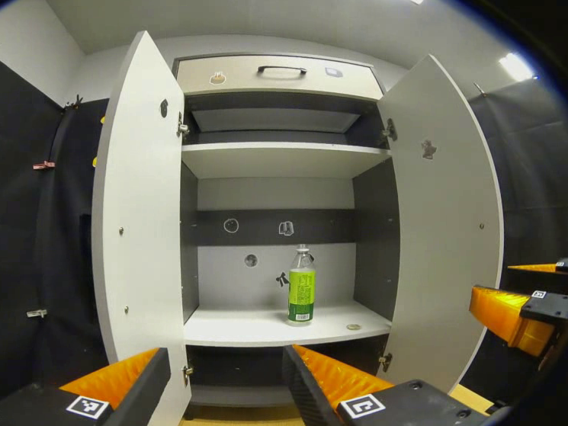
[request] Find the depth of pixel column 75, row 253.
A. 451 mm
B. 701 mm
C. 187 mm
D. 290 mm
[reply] B
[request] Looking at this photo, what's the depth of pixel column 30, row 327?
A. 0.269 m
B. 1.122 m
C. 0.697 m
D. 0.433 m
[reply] D
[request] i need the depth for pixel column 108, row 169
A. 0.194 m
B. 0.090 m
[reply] A
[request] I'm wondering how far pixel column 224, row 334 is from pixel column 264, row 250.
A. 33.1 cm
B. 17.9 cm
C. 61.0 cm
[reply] A
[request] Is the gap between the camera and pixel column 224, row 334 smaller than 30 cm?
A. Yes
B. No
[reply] B
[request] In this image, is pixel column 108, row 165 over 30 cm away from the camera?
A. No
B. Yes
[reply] A
